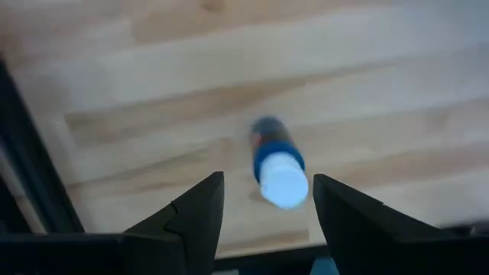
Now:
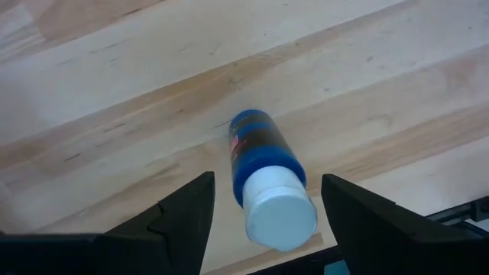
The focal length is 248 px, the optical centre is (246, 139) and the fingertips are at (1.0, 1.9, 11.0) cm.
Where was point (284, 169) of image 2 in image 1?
[290, 157]
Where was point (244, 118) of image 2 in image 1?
[263, 122]
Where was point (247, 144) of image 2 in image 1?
[264, 139]
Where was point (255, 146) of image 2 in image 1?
[271, 140]
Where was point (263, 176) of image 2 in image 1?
[275, 158]
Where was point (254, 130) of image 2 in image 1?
[271, 131]
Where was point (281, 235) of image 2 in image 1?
[282, 196]
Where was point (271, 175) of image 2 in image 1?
[281, 158]
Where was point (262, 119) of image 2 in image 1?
[277, 125]
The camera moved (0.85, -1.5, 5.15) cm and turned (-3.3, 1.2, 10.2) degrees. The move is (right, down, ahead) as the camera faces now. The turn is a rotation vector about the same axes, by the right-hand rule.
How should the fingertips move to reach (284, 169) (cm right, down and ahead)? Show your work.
In image 1: (290, 157)
Lens distortion: small
Corrected for the turn = (290, 157) rotated by (3.3, -1.2, -10.2) degrees = (286, 135)
Disparity in y = 135 − 169 = -34 px
Pixels from centre = 135 − 139 = -4 px
Depth = (focal length × move down − pixels from centre × move ahead) ÷ disparity = (248 × (-1.5) − (-4) × 5.15) ÷ (-34) = (-372 − (-20.6)) ÷ (-34) = -351.4 ÷ (-34) = 10.3 cm
Right of the camera = (x − centre x) × depth ÷ focal length = (284 − 246) × 10.3 ÷ 248 = 1.6 cm
Down from the camera = (y − centre y) × depth ÷ focal length = (169 − 139) × 10.3 ÷ 248 = 1.2 cm
Offset = (right, down, depth) − fingertips = (1.6, 1.2, 10.3) − (1.0, 1.9, 11.0) = (0.6, -0.7, -0.7) cm
Would the fingertips close on that exact spot? yes
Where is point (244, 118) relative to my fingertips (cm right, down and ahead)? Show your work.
In image 1: (263, 122)
Lens distortion: small
Corrected for the turn = (263, 122) rotated by (3.3, -1.2, -10.2) degrees = (253, 105)
Disparity in y = 105 − 118 = -13 px
Pixels from centre = 105 − 139 = -34 px
Depth = (focal length × move down − pixels from centre × move ahead) ÷ disparity = (248 × (-1.5) − (-34) × 5.15) ÷ (-13) = (-372 − (-175.1)) ÷ (-13) = -196.9 ÷ (-13) = 15.1 cm
Right of the camera = (x − centre x) × depth ÷ focal length = (244 − 246) × 15.1 ÷ 248 = -0.1 cm
Down from the camera = (y − centre y) × depth ÷ focal length = (118 − 139) × 15.1 ÷ 248 = -1.3 cm
Offset = (right, down, depth) − fingertips = (-0.1, -1.3, 15.1) − (1.0, 1.9, 11.0) = (-1.1, -3.2, 4.1) cm
Would the fingertips close on that exact spot? no
